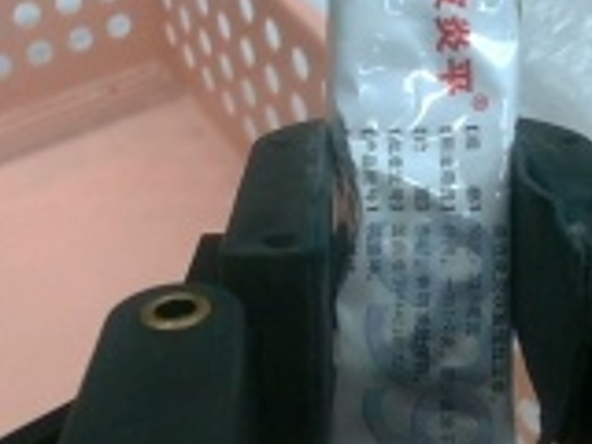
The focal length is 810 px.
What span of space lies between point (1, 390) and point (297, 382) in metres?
0.17

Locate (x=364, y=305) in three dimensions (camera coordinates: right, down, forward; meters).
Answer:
(0.009, 0.010, 0.098)

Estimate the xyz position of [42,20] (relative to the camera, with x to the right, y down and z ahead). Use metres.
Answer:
(-0.085, -0.069, 0.285)

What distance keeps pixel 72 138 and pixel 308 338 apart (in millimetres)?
231

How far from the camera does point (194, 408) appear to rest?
0.06 meters

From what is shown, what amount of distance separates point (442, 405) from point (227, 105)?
19.7cm

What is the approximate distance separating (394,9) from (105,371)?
0.05 metres

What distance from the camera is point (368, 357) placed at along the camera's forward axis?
0.319 ft

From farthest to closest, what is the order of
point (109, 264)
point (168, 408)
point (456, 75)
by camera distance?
point (109, 264), point (456, 75), point (168, 408)

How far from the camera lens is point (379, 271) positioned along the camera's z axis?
97mm

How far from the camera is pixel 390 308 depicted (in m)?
0.10

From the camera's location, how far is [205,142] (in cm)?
29.1

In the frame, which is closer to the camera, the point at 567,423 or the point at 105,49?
the point at 567,423

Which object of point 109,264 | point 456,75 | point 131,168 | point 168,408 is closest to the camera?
point 168,408

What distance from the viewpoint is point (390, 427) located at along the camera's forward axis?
9.4 centimetres

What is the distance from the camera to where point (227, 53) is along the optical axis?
0.26 metres

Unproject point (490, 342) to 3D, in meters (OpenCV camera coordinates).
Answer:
(0.023, 0.014, 0.093)

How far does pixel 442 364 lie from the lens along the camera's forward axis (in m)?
0.09

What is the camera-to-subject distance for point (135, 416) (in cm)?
6.3

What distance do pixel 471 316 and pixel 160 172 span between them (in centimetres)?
20.2

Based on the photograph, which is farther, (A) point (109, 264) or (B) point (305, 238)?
(A) point (109, 264)

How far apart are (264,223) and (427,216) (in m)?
0.02

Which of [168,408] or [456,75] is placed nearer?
[168,408]
